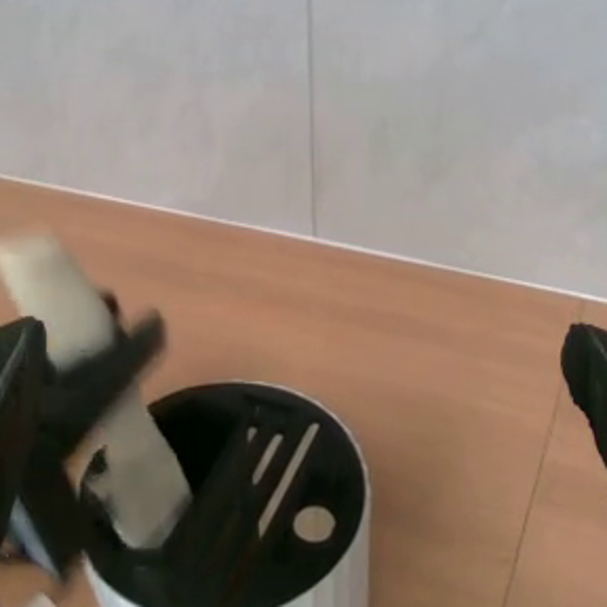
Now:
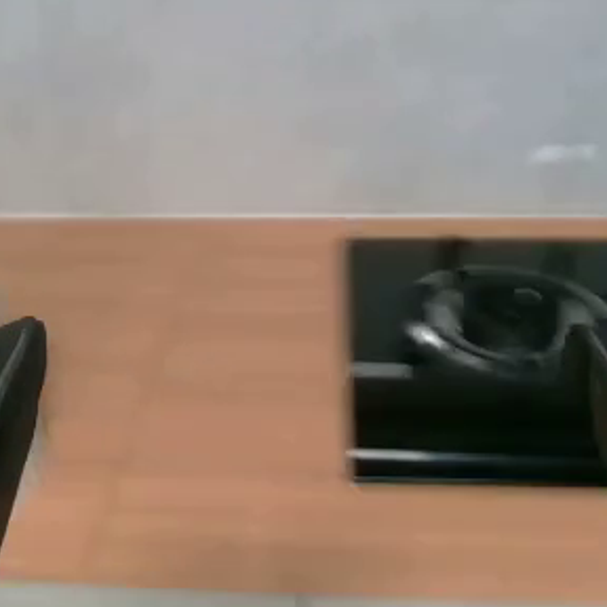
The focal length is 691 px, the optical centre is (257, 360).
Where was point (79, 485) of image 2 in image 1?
out of view
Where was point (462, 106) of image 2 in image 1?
out of view
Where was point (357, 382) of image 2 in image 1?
out of view
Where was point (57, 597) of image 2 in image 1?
out of view
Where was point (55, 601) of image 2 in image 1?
out of view
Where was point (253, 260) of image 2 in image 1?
out of view
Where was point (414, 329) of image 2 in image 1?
out of view
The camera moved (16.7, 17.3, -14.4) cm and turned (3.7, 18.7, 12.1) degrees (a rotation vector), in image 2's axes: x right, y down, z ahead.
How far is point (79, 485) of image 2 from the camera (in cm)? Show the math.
Match in image 1: out of view, so can't triangulate
Depth by eye ~ 51.9 cm
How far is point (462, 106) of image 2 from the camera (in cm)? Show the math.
Match in image 1: out of view, so can't triangulate
Depth by eye ~ 82.1 cm
